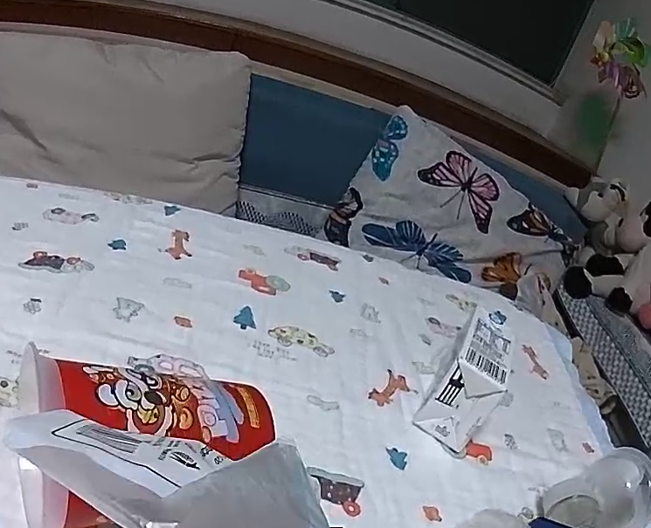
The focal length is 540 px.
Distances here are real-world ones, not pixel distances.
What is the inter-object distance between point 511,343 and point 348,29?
65.61 inches

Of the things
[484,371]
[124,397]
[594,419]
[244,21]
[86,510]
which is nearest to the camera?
[86,510]

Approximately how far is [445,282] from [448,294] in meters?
0.027

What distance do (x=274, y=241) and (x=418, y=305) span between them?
0.516 ft

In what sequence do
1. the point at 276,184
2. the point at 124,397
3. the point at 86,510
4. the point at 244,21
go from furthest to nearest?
1. the point at 244,21
2. the point at 276,184
3. the point at 124,397
4. the point at 86,510

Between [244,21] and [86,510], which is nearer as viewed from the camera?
[86,510]

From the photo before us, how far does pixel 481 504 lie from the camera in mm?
322

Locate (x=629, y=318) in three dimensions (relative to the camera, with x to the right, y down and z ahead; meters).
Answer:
(0.764, 0.089, 1.201)

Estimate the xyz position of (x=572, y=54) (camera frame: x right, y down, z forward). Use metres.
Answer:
(1.013, -0.930, 1.963)

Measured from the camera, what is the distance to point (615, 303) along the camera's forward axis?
1.235m

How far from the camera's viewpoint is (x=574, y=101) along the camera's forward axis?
1.897 metres

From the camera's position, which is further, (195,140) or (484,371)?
(195,140)

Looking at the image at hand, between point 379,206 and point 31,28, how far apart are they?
3.497 ft

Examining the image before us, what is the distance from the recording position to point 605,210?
135.7 cm

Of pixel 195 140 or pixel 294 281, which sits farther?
pixel 195 140

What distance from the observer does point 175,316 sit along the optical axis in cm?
37.8

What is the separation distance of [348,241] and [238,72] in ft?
1.444

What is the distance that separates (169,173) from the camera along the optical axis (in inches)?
41.46

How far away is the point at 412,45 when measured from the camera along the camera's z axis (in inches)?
72.77

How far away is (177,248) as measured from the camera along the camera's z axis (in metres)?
0.465

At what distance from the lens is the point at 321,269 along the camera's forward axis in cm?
52.2

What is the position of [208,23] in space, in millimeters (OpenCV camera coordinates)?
(-295, -681, 1358)

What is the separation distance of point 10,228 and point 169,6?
1.447m
